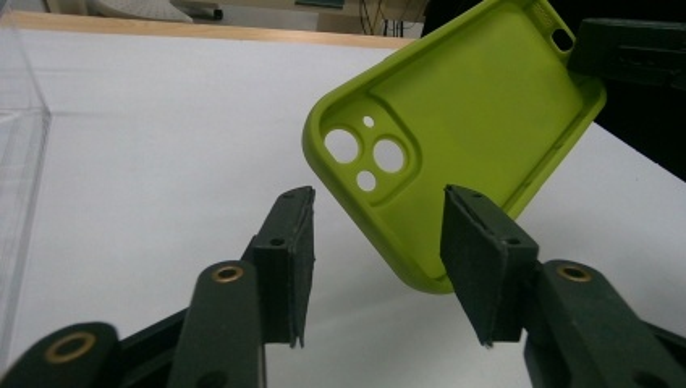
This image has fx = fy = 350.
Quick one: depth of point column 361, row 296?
18.7 centimeters
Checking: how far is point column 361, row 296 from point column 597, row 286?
13.6 centimeters
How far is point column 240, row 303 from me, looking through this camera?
6.1 centimeters
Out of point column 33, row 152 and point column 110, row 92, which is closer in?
Point column 33, row 152
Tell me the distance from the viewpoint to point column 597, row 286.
6.2 centimeters
